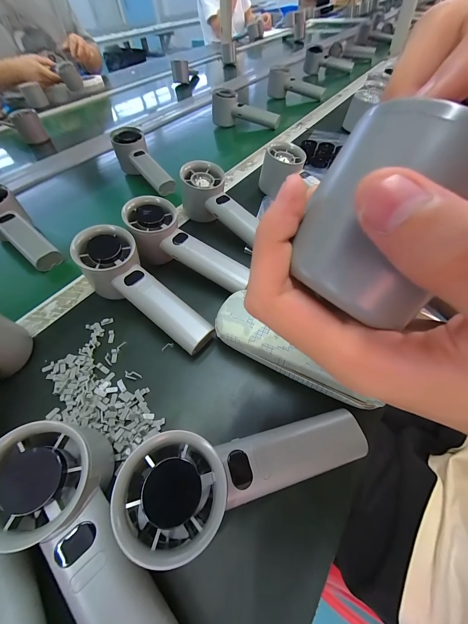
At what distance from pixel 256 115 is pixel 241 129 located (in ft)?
0.139

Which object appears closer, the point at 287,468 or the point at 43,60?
the point at 287,468

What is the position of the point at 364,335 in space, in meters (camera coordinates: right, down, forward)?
(0.042, 0.007, 0.079)

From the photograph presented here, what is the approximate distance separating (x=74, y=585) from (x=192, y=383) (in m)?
0.132

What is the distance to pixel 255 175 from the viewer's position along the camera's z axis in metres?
0.431

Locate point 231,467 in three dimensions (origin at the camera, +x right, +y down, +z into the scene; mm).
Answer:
(-1, 94, 152)

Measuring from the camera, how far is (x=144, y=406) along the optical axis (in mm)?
209

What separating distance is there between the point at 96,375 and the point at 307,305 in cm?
21.2

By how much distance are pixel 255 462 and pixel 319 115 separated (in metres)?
0.718

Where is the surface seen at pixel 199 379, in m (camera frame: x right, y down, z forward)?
(-0.032, 0.062, 0.229)

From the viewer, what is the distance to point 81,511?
140 millimetres

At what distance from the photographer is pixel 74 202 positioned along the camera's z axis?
1.789 ft

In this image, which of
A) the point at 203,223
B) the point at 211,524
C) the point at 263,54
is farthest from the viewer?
the point at 263,54

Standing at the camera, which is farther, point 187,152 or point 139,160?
point 187,152

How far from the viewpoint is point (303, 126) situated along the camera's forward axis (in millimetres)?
542

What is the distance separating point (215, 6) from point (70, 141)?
1.484 metres

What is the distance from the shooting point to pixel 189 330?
0.226 m

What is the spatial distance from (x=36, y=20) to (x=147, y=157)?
1.207 m

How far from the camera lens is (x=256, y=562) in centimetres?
16.0

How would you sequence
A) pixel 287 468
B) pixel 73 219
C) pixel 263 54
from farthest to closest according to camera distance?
pixel 263 54, pixel 73 219, pixel 287 468

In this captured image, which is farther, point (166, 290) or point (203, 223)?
point (203, 223)

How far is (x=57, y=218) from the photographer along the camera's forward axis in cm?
54.8

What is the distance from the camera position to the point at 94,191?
1.807 feet
